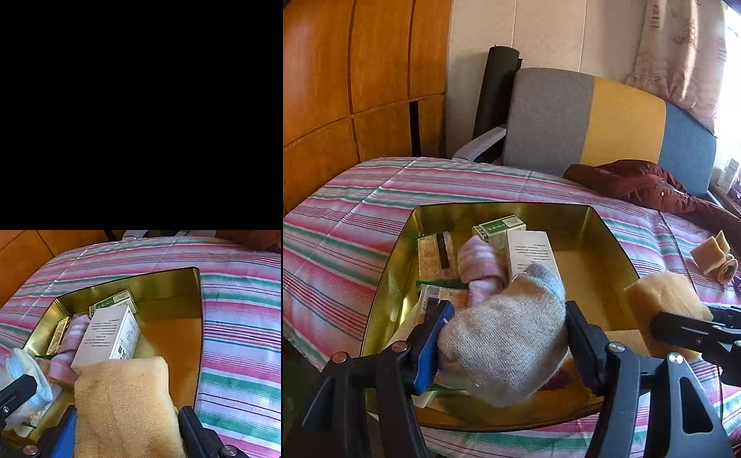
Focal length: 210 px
In the real scene, the square yellow foam sponge at (127, 419) and the spot at pixel (18, 404) are separated by four inches, point to point.
For the spot at pixel (245, 316) versus the square yellow foam sponge at (127, 419), the deeper object is the spot at pixel (245, 316).
A string stretched from the spot at pixel (210, 397) to the spot at pixel (107, 313) would measure six inches.
The spot at pixel (10, 262) lies at a distance from the spot at pixel (129, 438) of about thirty-six inches.
The depth of the spot at pixel (107, 313) is ten inches.
